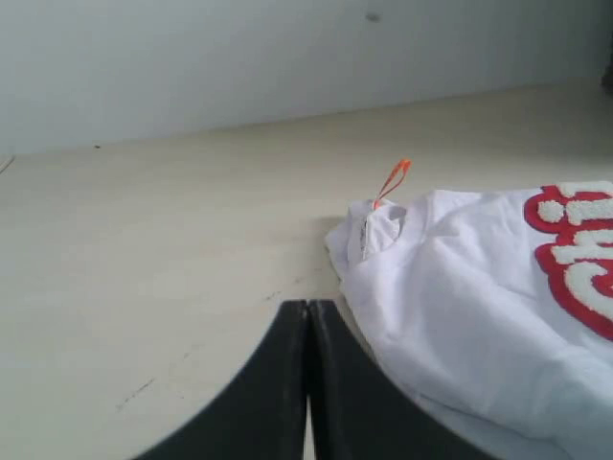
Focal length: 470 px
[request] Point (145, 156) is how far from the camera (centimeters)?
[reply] 62.8 cm.
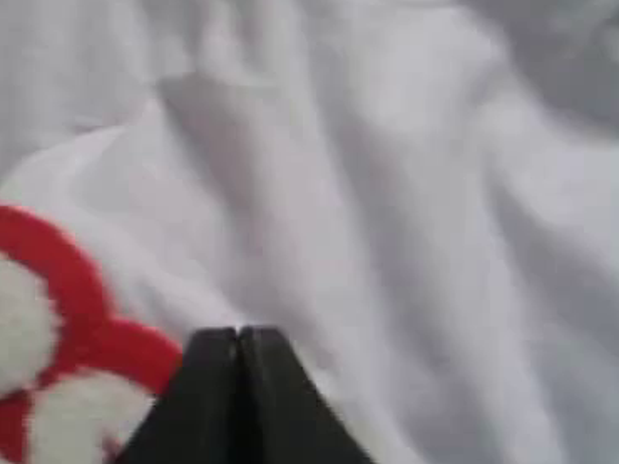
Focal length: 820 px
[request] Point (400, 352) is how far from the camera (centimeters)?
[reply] 20.7 cm.
